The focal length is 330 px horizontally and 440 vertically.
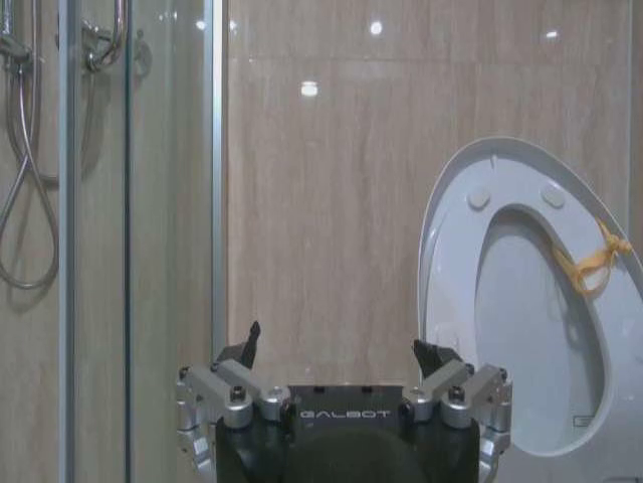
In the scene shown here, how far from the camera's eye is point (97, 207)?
1.193ft

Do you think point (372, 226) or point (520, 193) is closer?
point (520, 193)

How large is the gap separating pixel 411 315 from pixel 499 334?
25.6 cm

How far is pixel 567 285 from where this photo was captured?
0.561 m

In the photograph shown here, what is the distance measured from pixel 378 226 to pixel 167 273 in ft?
1.568

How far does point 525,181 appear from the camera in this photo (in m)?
0.589

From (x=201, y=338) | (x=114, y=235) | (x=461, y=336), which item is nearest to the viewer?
(x=114, y=235)

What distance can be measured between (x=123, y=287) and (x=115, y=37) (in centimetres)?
23.6

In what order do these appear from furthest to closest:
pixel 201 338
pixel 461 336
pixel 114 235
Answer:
1. pixel 201 338
2. pixel 461 336
3. pixel 114 235

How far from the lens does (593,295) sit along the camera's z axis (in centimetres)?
51.0

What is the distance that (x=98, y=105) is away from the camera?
382mm

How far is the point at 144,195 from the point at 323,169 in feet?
1.441

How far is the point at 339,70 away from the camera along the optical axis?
82.1 centimetres

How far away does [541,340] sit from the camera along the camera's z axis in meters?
0.559

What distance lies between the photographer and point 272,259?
778 mm

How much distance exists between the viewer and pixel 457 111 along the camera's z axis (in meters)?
0.829

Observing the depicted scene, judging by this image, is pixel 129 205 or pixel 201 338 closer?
pixel 129 205

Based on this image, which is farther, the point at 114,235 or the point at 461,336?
the point at 461,336

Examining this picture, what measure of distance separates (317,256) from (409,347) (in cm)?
27.9

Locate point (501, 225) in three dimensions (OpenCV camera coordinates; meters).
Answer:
(0.323, -0.026, 0.581)

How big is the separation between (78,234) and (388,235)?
0.621m

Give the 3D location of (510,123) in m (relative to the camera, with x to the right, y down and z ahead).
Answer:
(0.488, -0.236, 0.833)

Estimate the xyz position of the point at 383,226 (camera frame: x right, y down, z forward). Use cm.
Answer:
(14.9, -3.3, 80.1)
